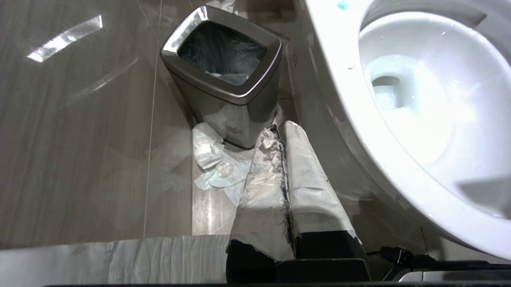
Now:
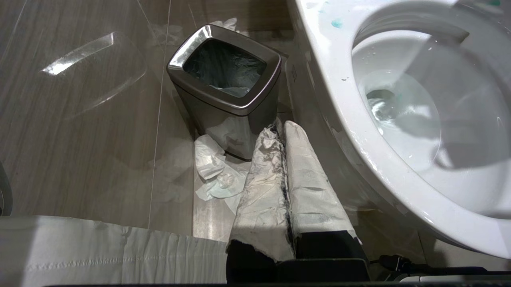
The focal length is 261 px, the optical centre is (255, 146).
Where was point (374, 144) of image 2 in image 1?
[381, 139]
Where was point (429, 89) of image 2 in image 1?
[440, 76]
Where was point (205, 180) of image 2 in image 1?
[203, 169]
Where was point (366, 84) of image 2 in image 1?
[372, 70]
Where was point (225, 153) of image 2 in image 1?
[224, 141]
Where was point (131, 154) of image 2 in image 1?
[124, 148]
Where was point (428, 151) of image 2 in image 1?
[437, 142]
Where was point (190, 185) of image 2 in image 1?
[188, 174]
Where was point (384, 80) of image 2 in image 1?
[392, 66]
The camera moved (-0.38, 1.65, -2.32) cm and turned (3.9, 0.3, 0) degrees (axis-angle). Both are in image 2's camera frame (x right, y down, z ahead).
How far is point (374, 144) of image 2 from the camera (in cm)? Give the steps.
Same point in image 1: (381, 139)
Lens distortion: small
With the camera's turn undone = (381, 139) rotated by (-3.9, -0.3, 0) degrees = (379, 157)
Shift in y = 157 - 144 = 13 px
Pixels from centre = 157 - 146 = 11 px
Depth = (focal length * move down - pixels from centre * move ahead) / shift = (261 * 1.65 - 11 * (-2.32)) / 13 = (430.65 - (-25.52)) / 13 = 456.17 / 13 = 35.1 cm
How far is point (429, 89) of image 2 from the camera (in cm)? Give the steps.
Same point in image 1: (440, 76)
Lens distortion: small
With the camera's turn undone = (440, 76) rotated by (-3.9, -0.3, 0) degrees = (435, 95)
Shift in x = 435 - 429 = 6 px, too small to triangulate
Estimated depth: about 55.0 cm
